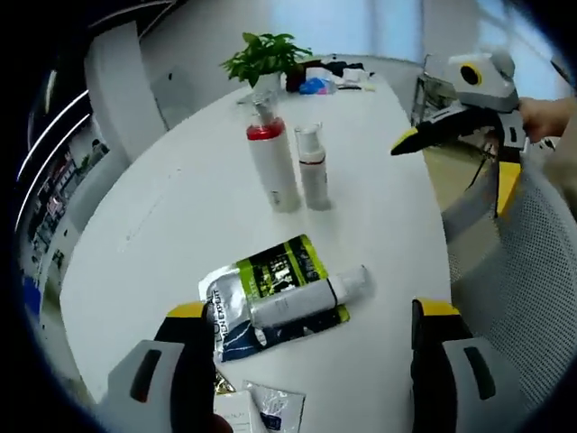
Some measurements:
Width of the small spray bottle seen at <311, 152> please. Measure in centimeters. about 2.9 centimeters
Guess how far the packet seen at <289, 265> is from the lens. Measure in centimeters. about 21.7 centimeters
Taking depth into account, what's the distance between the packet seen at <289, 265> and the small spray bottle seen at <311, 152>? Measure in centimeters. about 12.9 centimeters
